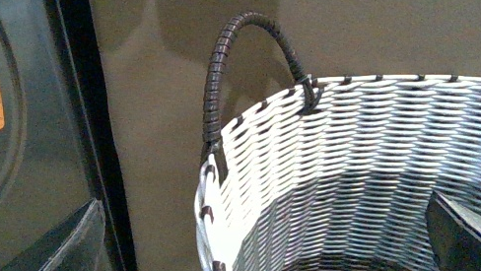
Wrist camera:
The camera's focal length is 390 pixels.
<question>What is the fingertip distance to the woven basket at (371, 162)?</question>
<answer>38.1 centimeters away.</answer>
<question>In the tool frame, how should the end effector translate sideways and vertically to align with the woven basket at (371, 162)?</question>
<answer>It's 15.9 centimeters right and 19.7 centimeters down in the gripper's frame.</answer>
